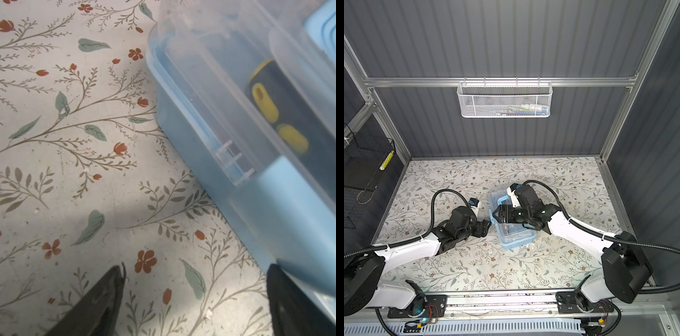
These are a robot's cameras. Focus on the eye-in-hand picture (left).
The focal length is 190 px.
required lateral move for the blue side latch at (317, 233): right
Aim at the blue side latch at (317, 233) image vertical direction: up
